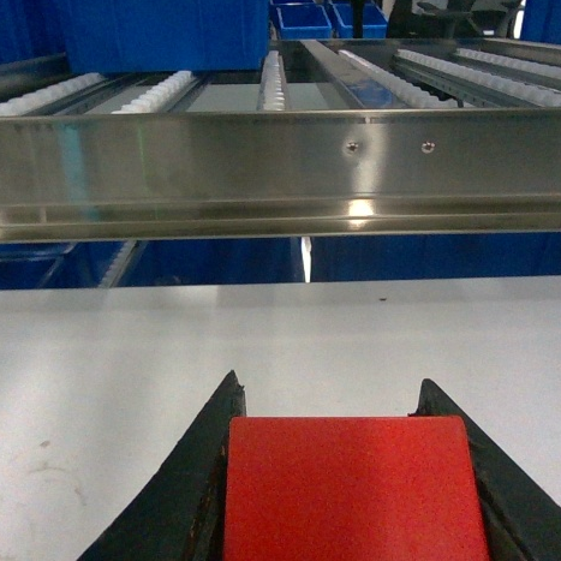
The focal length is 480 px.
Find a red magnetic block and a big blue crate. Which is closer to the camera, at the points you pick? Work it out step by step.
Red magnetic block: pixel (322, 489), depth: about 6.5 cm
Big blue crate: pixel (127, 27), depth: about 76.6 cm
Comparison: 6.5 < 76.6
Closer: red magnetic block
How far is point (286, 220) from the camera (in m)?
0.39
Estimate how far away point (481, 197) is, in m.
0.38
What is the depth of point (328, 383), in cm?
38.1
